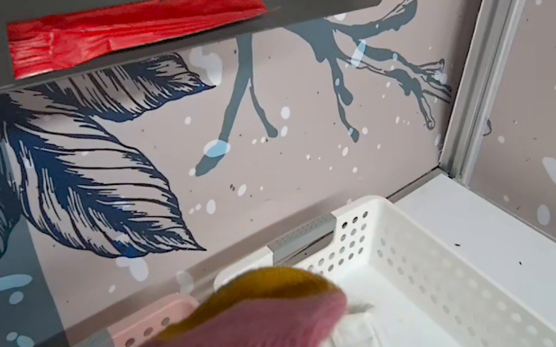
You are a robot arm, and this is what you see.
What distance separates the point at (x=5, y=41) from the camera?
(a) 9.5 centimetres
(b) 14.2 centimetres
b
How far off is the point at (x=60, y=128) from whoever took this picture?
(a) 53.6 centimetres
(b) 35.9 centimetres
b
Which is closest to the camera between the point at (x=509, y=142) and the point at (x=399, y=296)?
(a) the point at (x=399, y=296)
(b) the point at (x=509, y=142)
a
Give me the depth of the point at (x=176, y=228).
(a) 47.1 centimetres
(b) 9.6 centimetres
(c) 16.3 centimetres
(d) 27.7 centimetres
a
